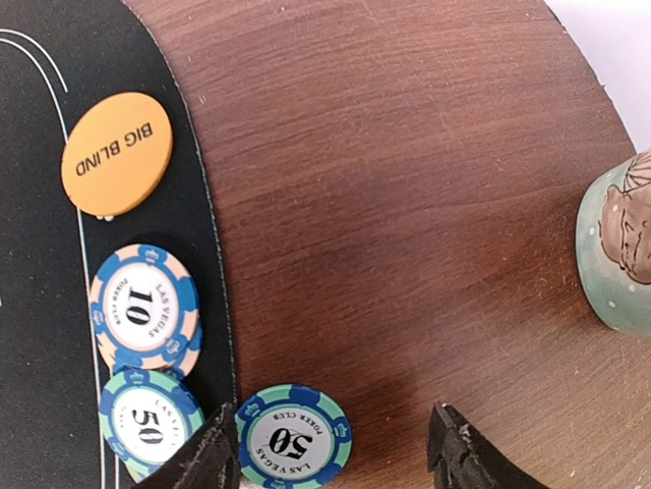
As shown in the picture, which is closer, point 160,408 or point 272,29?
point 160,408

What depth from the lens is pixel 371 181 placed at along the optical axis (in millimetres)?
117

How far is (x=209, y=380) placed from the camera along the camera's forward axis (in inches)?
3.96

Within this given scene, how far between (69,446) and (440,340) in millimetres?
147

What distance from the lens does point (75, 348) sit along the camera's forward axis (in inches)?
3.84

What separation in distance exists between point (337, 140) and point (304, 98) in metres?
0.021

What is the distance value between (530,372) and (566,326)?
25 mm

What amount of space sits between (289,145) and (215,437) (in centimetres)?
9.5

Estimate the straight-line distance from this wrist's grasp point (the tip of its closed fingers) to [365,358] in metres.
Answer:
0.025

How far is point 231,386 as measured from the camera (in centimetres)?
10.1

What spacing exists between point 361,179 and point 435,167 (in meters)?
0.028

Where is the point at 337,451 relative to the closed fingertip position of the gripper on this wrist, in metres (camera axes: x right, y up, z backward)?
(0.000, -0.014, -0.007)

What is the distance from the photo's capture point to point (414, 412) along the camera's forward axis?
106 millimetres

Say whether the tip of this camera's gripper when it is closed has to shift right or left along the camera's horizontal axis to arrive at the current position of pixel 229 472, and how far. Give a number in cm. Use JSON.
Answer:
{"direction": "left", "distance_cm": 3.1}

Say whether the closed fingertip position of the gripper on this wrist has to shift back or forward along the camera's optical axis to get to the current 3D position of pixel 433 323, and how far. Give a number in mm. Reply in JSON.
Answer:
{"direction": "forward", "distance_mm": 19}

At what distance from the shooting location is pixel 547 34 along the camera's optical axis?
140mm

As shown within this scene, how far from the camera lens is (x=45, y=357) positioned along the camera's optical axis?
9.5 centimetres

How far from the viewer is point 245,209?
0.112 meters

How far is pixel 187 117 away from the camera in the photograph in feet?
0.372

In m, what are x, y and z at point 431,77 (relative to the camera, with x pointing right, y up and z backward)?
(0.041, 0.067, -0.126)

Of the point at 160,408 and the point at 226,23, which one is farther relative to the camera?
the point at 226,23

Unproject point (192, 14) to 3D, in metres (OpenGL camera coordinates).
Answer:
(-0.062, 0.103, -0.124)

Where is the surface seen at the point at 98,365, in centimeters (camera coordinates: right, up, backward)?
(-8.2, -4.3, -9.8)

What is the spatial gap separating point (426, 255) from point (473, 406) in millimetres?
58
